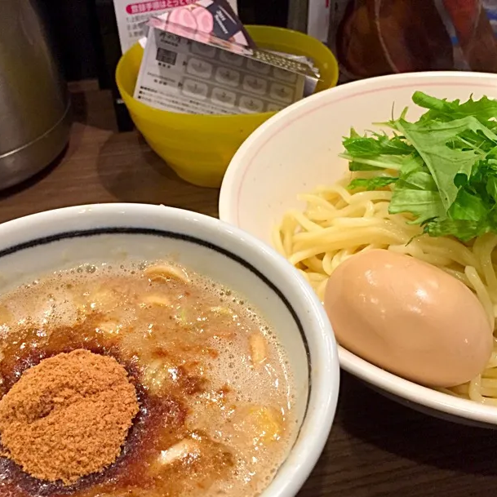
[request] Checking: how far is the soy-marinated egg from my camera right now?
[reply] That's 288 millimetres.
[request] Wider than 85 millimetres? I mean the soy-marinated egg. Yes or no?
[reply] no
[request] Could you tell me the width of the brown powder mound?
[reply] Approximately 39 millimetres.
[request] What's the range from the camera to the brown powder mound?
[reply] Estimated at 249 millimetres.
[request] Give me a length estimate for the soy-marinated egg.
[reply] Maybe 55 millimetres.
